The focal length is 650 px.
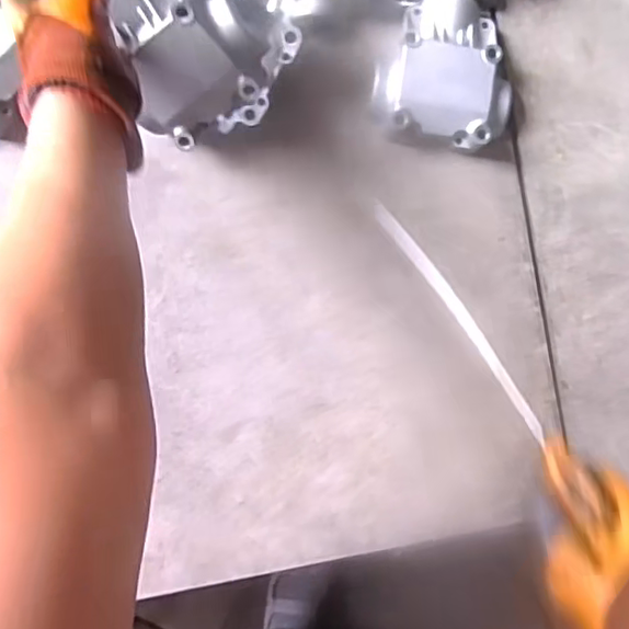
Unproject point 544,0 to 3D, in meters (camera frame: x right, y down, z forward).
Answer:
(0.241, -0.330, 0.640)

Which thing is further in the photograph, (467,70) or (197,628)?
(197,628)

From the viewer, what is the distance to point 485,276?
0.623m

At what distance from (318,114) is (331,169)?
0.180 ft

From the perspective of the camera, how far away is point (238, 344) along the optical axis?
0.628 m

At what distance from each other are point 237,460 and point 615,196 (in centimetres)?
45.7

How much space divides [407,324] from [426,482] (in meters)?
0.162

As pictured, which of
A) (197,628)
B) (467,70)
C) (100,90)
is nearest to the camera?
(100,90)

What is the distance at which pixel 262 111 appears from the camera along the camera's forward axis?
0.586 m

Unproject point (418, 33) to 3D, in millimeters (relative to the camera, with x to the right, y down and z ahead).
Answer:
(99, -269, 594)

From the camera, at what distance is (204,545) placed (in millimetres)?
621

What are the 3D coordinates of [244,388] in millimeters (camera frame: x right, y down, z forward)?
(-65, 69, 628)

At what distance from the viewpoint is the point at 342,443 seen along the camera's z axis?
63.6 cm

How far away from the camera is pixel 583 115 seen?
63.8 cm

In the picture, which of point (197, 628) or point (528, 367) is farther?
point (197, 628)

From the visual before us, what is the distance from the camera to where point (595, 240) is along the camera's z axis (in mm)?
633

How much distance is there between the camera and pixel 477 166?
623 millimetres

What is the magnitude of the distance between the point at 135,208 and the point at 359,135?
227 mm

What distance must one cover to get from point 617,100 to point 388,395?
0.388m

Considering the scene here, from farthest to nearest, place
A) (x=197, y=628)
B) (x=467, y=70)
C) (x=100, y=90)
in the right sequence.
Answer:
1. (x=197, y=628)
2. (x=467, y=70)
3. (x=100, y=90)

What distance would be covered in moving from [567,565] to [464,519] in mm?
334

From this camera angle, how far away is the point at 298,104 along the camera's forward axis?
24.32 inches

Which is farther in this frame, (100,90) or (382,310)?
(382,310)
